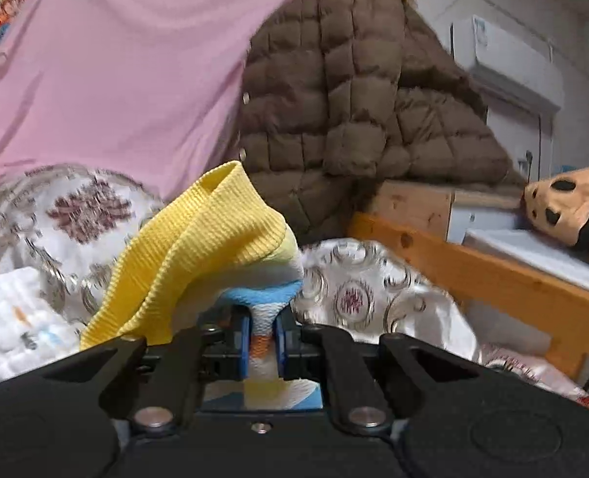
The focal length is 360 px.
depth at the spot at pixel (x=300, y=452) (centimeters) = 5
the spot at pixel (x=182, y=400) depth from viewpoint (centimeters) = 6
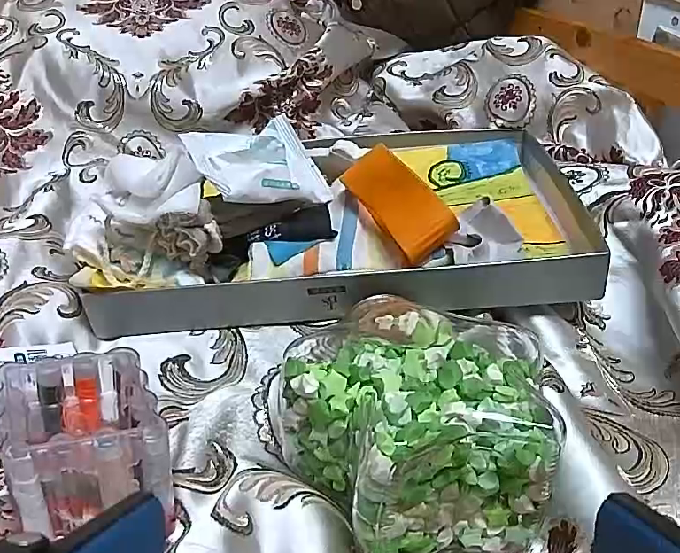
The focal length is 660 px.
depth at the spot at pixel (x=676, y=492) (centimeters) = 21
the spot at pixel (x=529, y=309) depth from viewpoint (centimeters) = 34
